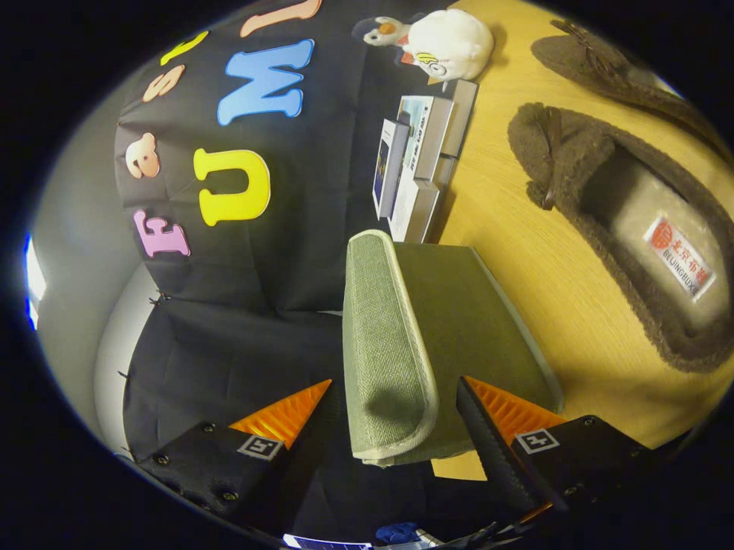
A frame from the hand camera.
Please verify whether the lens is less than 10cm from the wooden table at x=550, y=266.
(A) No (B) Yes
A
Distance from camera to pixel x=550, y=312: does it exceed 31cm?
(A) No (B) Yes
A
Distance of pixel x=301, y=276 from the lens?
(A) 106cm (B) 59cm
A
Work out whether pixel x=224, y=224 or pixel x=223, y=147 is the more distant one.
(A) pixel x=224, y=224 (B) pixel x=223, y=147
A
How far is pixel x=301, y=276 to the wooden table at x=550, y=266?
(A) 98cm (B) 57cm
A
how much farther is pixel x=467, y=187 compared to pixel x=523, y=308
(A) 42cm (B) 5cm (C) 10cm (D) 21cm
C
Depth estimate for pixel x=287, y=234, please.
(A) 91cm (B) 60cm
A
